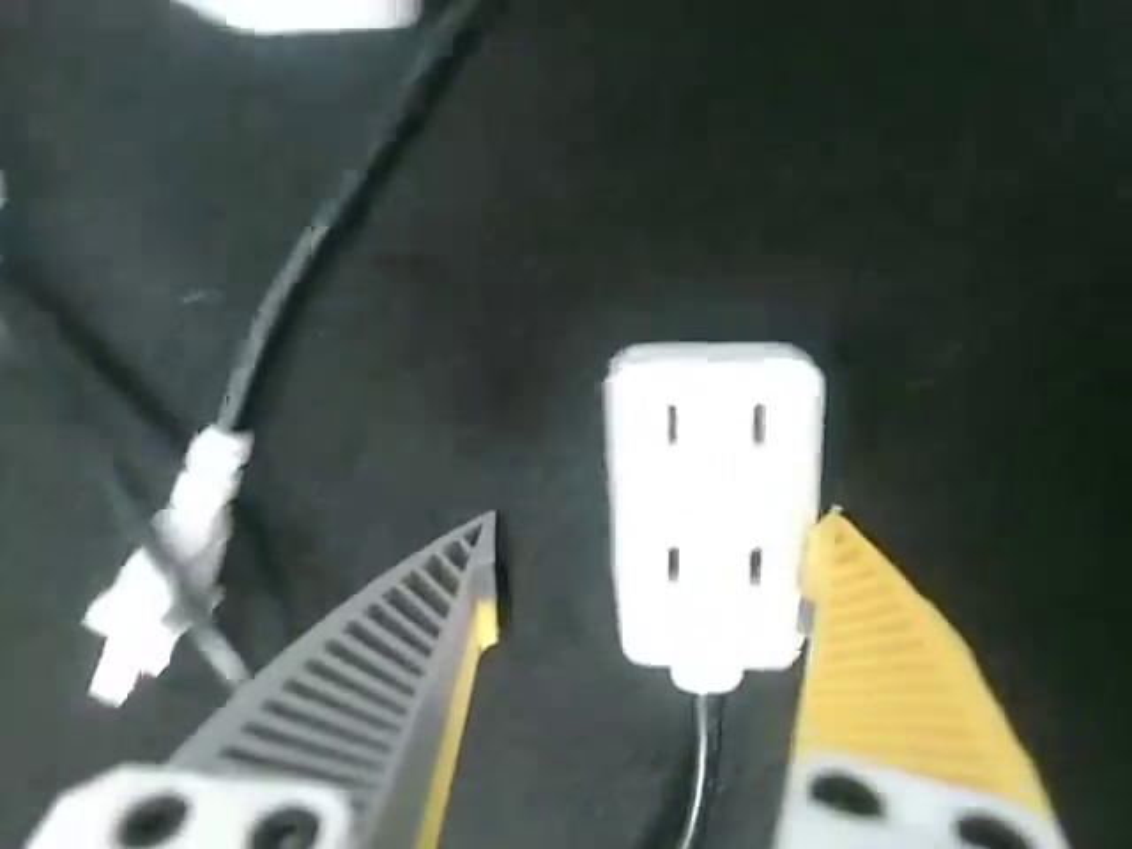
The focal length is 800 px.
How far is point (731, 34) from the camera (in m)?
0.118
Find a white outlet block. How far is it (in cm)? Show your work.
Location: (713, 506)
Opposite edges: (714, 345), (714, 692)
Apparent size = 692 − 345 = 347 px
Physical size ≈ 5.5 cm
Depth = focal length × physical size / apparent size = 800 × 5.5 / 347 = 12.7 cm
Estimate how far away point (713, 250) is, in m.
0.126
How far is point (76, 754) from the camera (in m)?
0.172
